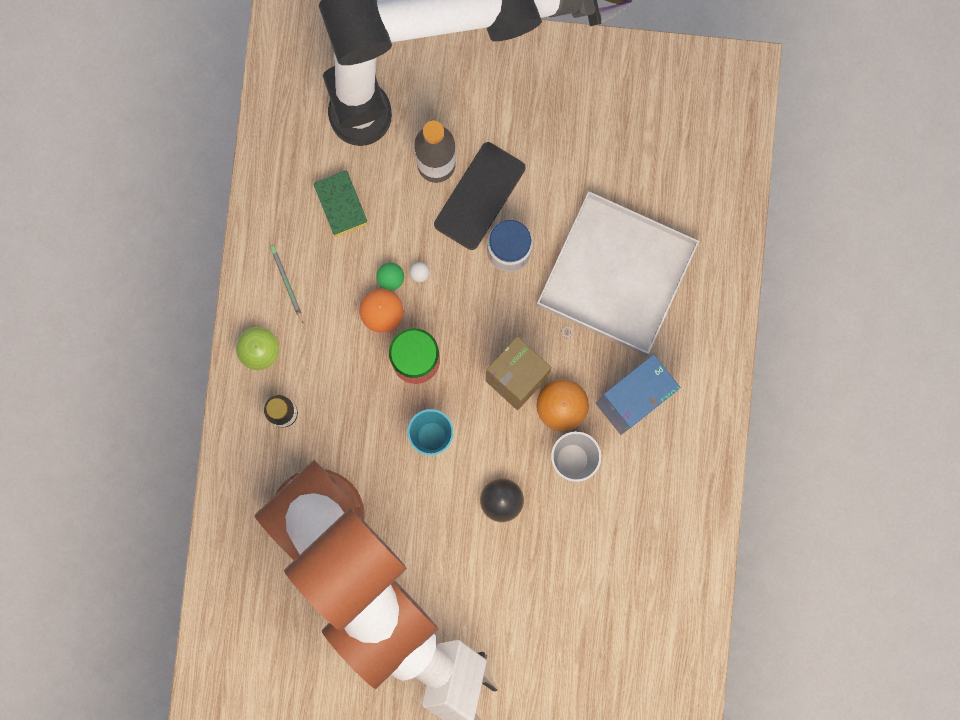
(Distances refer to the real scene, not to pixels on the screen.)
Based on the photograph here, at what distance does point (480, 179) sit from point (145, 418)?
1027 mm

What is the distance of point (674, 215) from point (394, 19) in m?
0.661

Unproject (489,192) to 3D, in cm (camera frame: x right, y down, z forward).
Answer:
(1.5, -25.8, 288.3)

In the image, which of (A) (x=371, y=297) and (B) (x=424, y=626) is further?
(A) (x=371, y=297)

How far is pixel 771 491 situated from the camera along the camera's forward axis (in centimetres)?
357.8

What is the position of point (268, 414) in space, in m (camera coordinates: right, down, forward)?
(-0.312, 0.080, 2.759)

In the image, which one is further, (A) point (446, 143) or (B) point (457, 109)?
(B) point (457, 109)

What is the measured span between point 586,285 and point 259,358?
51.1 cm

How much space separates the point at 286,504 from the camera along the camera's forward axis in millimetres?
2643

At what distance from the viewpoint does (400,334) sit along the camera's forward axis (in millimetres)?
2759

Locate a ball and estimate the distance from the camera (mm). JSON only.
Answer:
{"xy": [501, 500], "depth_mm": 2779}

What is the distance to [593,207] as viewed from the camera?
2887 millimetres

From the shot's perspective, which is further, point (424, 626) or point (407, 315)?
point (407, 315)

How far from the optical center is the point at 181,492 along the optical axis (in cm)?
357.3

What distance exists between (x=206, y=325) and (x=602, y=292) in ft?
3.353

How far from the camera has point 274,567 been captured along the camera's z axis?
111.57 inches

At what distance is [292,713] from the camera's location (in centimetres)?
281.3

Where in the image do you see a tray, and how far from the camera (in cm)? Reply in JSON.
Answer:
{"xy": [617, 273], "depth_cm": 287.7}

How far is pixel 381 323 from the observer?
281.6 cm
